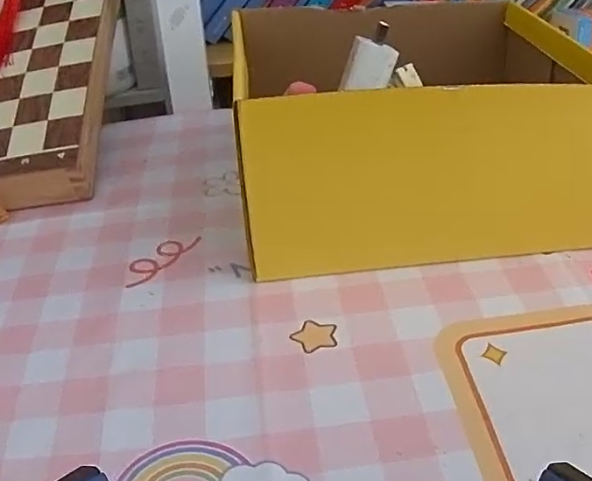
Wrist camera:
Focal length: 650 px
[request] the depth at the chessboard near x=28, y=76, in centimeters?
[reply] About 51.8 cm
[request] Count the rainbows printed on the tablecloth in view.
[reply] One rainbow.
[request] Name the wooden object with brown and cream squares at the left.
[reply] It is a chessboard.
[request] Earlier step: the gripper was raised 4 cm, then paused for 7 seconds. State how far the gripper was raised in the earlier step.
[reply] 4 cm
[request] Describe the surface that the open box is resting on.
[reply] It is resting on a table covered with a pink and white checked cloth printed with cartoon designs.
